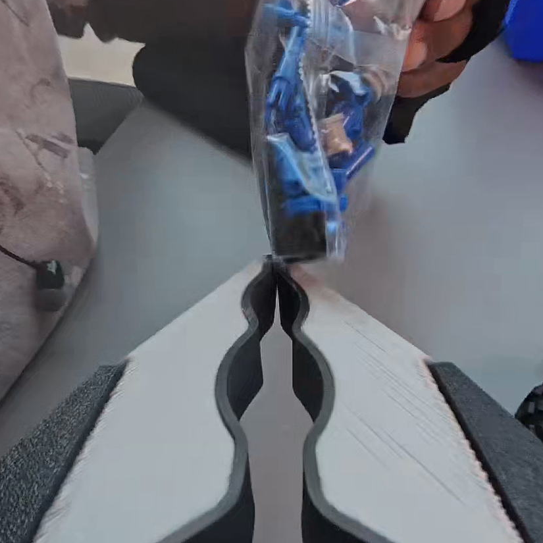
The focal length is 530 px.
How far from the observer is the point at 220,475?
2.86 inches

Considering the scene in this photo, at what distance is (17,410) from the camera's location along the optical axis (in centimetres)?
21.5

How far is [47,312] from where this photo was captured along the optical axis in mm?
239

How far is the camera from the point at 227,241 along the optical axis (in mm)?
290

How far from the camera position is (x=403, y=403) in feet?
0.28

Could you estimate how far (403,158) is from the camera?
35.0 centimetres

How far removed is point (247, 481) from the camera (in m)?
0.07
